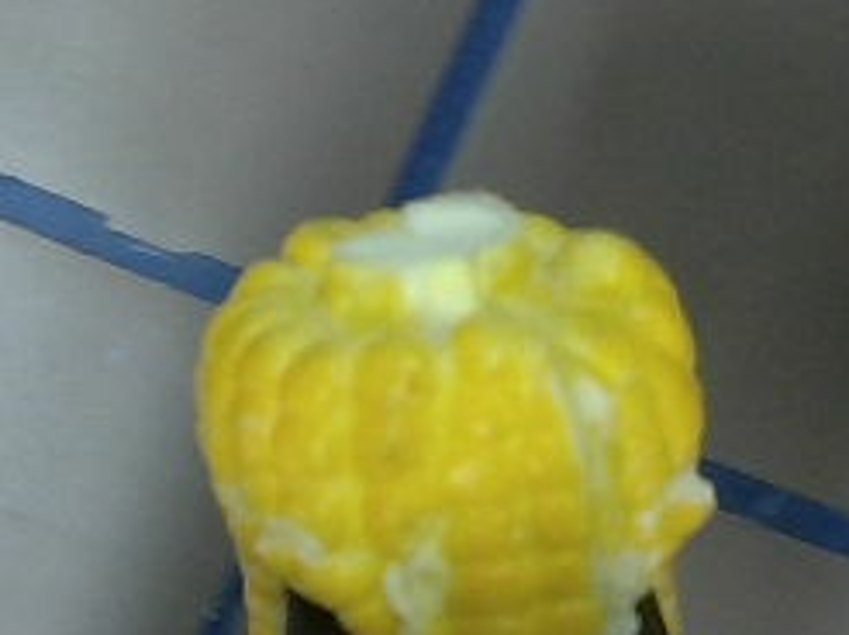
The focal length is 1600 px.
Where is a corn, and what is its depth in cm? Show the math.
Position in the image: (450, 391)
Edge pixels: (247, 580), (677, 546)
Span in pixels = √((677 - 247)² + (580 - 546)²) = 431 px
Physical span ≈ 4.0 cm
Distance from the camera = focal length · physical span / span in pixels = 1600 · 4.0 / 431 = 14.8 cm
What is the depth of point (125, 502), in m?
0.364
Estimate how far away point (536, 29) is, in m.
0.351
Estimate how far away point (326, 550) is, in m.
0.136
